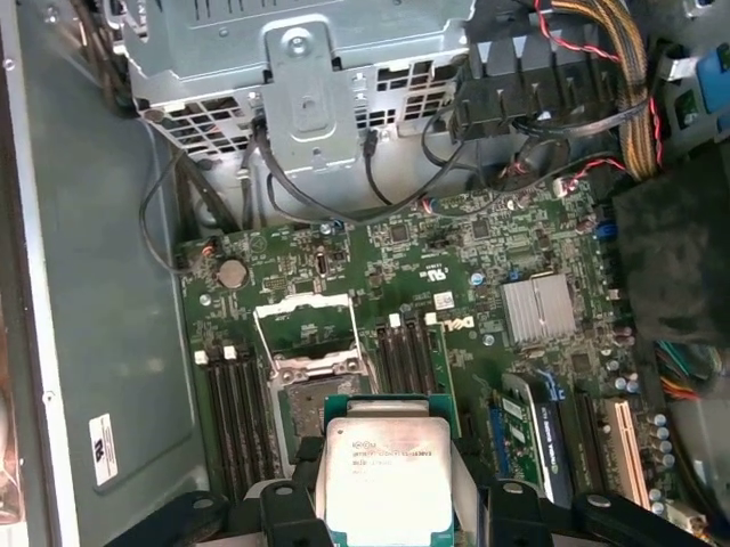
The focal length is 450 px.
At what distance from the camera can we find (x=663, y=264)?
257 mm

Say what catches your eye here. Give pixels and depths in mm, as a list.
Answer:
- cpu cover (302,328): 323 mm

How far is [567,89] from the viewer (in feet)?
0.840

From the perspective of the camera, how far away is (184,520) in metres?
0.096

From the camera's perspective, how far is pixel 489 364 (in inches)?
12.56

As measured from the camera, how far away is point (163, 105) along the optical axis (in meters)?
0.257

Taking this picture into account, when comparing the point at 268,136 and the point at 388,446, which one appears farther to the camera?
the point at 268,136

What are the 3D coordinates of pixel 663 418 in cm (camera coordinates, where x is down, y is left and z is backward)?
(9.7, -20.7, -30.8)

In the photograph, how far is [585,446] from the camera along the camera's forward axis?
1.015ft

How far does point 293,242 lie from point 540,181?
183 mm

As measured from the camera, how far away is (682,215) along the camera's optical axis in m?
0.239

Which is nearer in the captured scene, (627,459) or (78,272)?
(78,272)

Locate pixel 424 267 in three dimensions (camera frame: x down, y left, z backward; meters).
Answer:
(-0.008, -0.045, -0.325)

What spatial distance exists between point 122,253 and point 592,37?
29.5cm

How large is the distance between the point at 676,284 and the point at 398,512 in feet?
0.673

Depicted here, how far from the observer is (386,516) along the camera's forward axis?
150 mm

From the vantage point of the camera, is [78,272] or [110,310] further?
[110,310]

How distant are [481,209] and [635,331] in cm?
13.4
